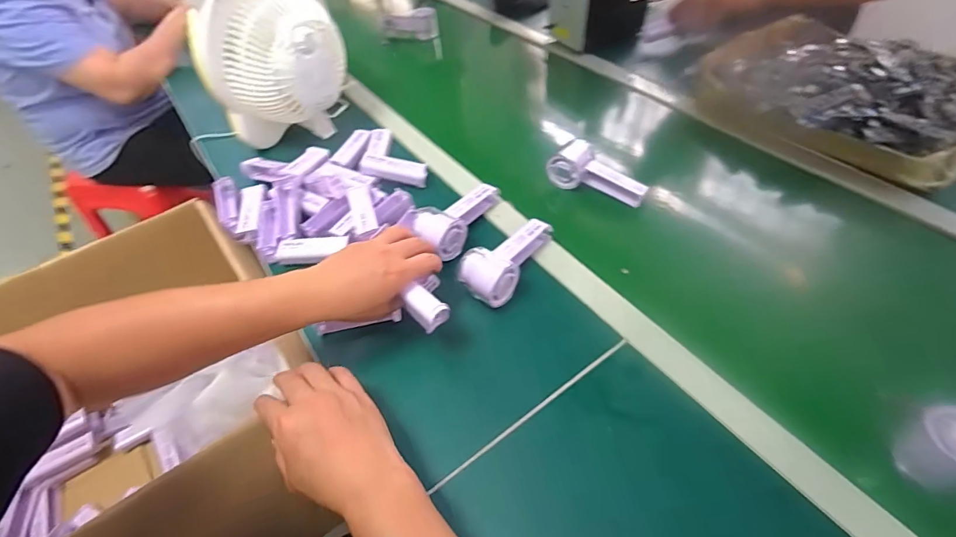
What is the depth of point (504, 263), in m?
0.551
